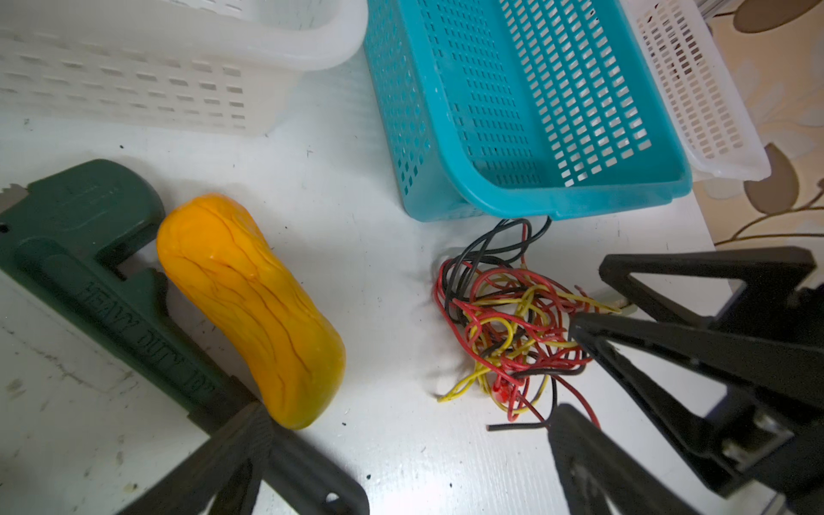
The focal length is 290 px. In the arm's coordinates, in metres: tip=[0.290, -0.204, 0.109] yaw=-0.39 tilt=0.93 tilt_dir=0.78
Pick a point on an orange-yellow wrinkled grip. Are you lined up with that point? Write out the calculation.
Orange-yellow wrinkled grip: pixel (219, 262)
Spot straight below the gripper: (335, 401)
Error right in the picture ≈ -0.069 m
Error up in the picture ≈ 0.059 m
Picture right, in the arm's axes = (cos(yaw), sin(yaw)) = (cos(-0.39), sin(-0.39)) = (0.925, -0.380)
Picture up, in the arm's axes = (-sin(yaw), cos(yaw)) = (0.380, 0.925)
Move = error right · picture right + error up · picture up = -0.069 · (0.925, -0.380) + 0.059 · (0.380, 0.925) = (-0.041, 0.081) m
Target = tip + move = (0.290, -0.204) + (-0.041, 0.081) = (0.249, -0.123) m
Distance to move = √((-0.041)² + 0.081²) = 0.091 m
Lined up (within 0.02 m)? 0.091 ≥ 0.02, so no
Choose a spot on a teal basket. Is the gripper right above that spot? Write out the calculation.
Teal basket: pixel (528, 124)
Spot straight below the gripper: (335, 401)
Error right in the picture ≈ 0.195 m
Error up in the picture ≈ 0.266 m
Picture right, in the arm's axes = (cos(yaw), sin(yaw)) = (cos(-0.39), sin(-0.39)) = (0.925, -0.380)
Picture up, in the arm's axes = (-sin(yaw), cos(yaw)) = (0.380, 0.925)
Move = error right · picture right + error up · picture up = 0.195 · (0.925, -0.380) + 0.266 · (0.380, 0.925) = (0.281, 0.172) m
Target = tip + move = (0.290, -0.204) + (0.281, 0.172) = (0.571, -0.032) m
Distance to move = √(0.281² + 0.172²) = 0.329 m
Lined up (within 0.02 m)? 0.329 ≥ 0.02, so no
